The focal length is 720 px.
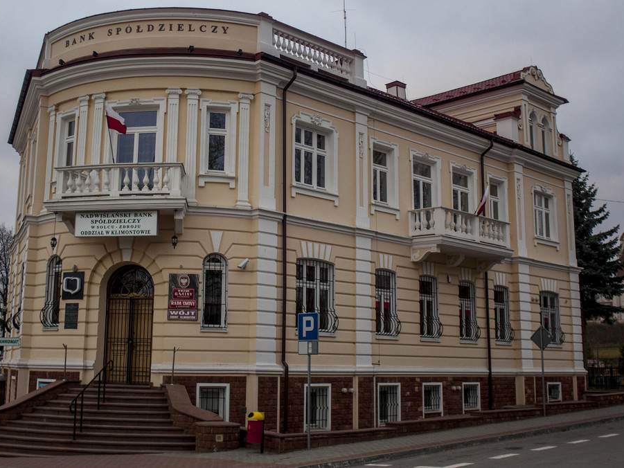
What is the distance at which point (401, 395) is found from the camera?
70.6 ft

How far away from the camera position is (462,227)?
2296 centimetres

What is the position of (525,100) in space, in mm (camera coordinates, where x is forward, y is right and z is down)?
(28338, 8479, -5302)

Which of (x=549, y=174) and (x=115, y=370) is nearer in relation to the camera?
(x=115, y=370)

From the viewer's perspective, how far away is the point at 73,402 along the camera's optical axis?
1614cm

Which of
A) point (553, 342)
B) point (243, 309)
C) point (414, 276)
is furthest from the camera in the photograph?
point (553, 342)

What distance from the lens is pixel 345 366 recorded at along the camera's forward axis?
791 inches

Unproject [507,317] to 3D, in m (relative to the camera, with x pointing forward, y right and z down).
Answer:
(26.00, 7.11, 3.04)

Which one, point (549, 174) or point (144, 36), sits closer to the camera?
point (144, 36)

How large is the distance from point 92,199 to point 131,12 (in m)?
5.29

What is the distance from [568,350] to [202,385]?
16.8 meters

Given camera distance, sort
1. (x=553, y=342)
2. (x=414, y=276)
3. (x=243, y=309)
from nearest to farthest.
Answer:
(x=243, y=309)
(x=414, y=276)
(x=553, y=342)

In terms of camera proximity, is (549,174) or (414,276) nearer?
(414,276)

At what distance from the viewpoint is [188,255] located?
18.2 meters

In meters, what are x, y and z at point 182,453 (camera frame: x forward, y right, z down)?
(15.22, -2.69, 4.57)

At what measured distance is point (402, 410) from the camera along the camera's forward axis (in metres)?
21.5

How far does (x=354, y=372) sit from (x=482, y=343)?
21.2 ft

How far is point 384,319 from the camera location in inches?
855

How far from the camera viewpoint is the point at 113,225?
17892mm

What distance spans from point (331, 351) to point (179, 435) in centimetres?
541

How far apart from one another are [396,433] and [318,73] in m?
9.91

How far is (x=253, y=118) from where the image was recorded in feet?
62.8

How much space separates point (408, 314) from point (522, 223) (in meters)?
7.48
